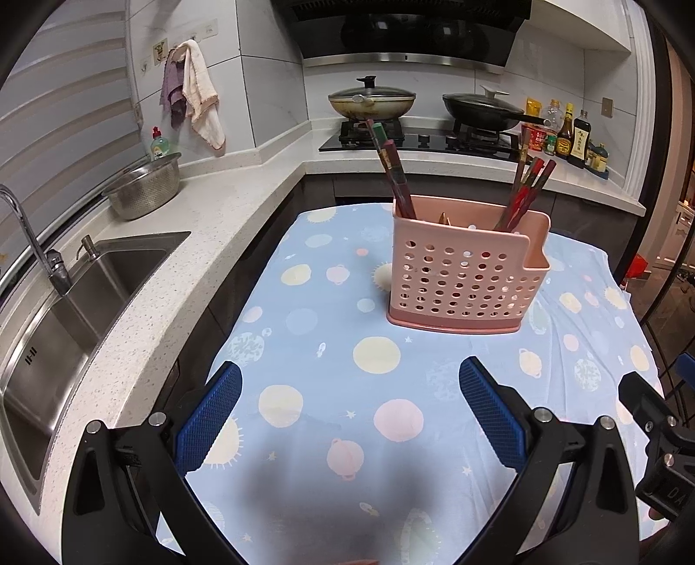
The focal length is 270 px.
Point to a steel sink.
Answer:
(65, 313)

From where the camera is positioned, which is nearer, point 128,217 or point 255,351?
point 255,351

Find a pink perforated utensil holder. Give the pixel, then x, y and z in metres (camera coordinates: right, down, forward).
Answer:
[467,272], at (0.121, -0.010, 0.253)

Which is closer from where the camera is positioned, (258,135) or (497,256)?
(497,256)

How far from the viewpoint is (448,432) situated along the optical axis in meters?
0.220

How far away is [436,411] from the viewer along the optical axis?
23.9 cm

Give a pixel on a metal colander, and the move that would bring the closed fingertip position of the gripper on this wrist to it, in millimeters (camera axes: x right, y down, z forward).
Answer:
[143,185], offset (-529, -285, 378)

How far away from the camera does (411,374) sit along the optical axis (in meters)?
0.274

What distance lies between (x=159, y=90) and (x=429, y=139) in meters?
0.925

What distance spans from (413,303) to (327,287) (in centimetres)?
13.3

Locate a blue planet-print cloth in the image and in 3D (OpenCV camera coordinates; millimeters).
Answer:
(382,417), at (34, 135, 240)

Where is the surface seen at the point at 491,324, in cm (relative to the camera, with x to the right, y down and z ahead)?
(18.1, 5.4, 30.0)

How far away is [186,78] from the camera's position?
487mm

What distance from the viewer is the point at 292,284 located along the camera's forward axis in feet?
1.281

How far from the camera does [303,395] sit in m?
0.264

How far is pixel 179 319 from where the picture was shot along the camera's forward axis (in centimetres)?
28.4

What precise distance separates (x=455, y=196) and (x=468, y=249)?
0.563 m

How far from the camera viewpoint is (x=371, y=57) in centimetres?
84.0

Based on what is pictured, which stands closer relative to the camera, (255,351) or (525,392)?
(525,392)

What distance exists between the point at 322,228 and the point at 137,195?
0.522 metres

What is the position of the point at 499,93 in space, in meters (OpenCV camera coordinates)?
(0.509, -0.633, 0.622)
